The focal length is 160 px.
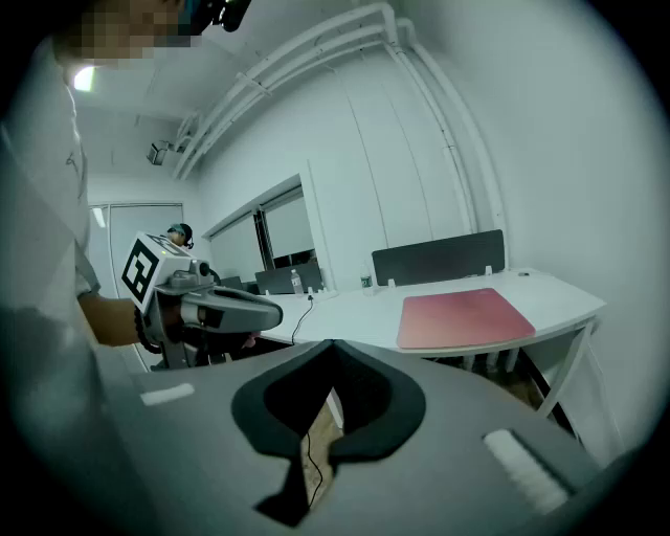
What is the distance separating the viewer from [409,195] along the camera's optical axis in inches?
36.42

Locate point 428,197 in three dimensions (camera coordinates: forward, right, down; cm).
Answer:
(88.0, 58.9, -42.6)

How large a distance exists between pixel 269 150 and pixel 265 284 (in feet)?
4.384

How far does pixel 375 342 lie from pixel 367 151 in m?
1.165

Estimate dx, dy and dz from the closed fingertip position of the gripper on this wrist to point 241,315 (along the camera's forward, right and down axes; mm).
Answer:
(31, -87, -2)

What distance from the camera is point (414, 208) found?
933mm

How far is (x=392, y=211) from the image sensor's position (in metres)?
0.994

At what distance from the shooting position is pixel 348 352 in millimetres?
91

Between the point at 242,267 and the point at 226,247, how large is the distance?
460mm

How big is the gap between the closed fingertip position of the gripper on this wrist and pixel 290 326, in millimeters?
720

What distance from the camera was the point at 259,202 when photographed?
5.138ft

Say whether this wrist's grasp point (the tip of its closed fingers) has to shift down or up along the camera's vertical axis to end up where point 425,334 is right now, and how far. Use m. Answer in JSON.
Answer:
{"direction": "down", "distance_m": 0.177}

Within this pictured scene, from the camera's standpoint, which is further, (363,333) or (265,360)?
(363,333)

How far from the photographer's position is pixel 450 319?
47.5 centimetres

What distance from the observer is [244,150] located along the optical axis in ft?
4.704

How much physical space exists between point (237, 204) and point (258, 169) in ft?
1.638

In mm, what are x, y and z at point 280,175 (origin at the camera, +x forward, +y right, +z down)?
(1287, -513, -810)

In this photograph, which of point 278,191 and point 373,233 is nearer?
point 373,233

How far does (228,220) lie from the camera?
183.5 cm

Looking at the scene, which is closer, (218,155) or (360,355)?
(360,355)

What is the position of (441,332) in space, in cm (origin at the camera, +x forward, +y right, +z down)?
(43.1, 33.8, 22.0)

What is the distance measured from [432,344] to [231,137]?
2733 mm

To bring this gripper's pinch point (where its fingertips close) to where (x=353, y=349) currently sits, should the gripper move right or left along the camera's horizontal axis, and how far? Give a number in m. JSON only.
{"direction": "right", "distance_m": 0.018}

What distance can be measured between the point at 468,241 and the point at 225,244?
2.709 m

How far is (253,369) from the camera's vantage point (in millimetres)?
60

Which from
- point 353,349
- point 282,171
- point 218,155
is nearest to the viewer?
point 353,349

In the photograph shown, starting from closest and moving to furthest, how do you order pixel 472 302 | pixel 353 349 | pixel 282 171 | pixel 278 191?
pixel 353 349, pixel 472 302, pixel 282 171, pixel 278 191
